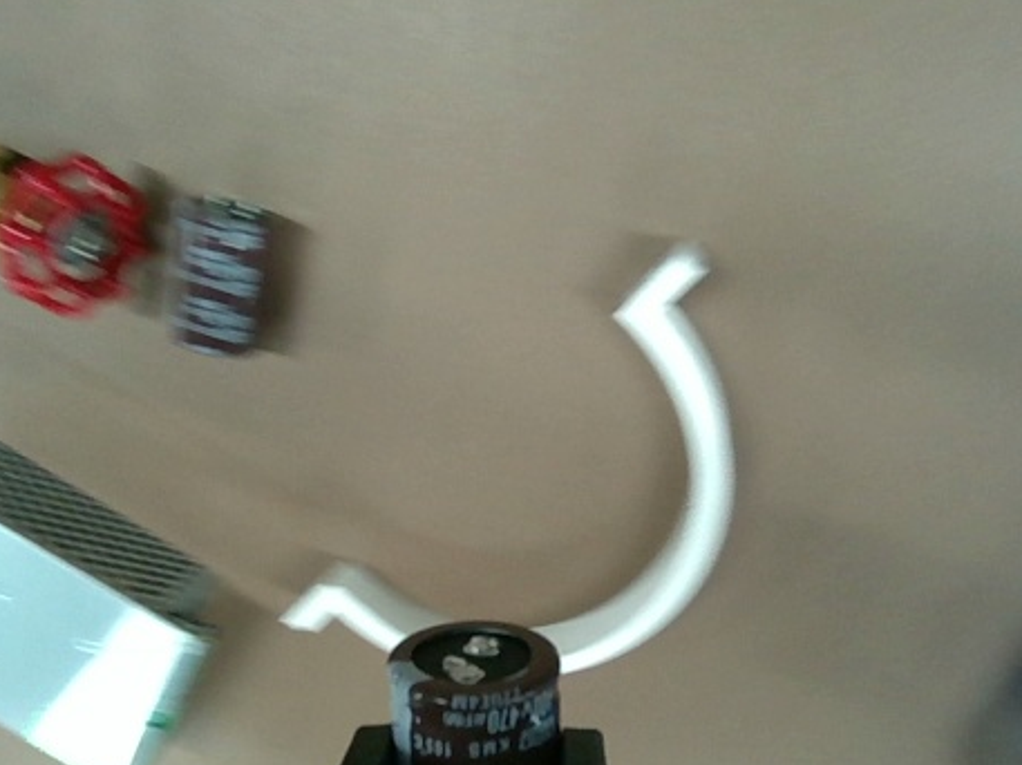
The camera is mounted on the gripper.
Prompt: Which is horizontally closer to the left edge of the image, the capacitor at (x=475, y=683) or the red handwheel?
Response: the red handwheel

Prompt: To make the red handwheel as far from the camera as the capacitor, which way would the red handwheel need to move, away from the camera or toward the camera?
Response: toward the camera

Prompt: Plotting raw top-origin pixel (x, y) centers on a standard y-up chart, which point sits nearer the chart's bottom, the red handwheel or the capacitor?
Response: the red handwheel

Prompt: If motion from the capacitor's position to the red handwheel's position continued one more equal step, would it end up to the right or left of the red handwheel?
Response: left

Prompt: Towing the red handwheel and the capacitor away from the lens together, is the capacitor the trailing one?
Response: yes

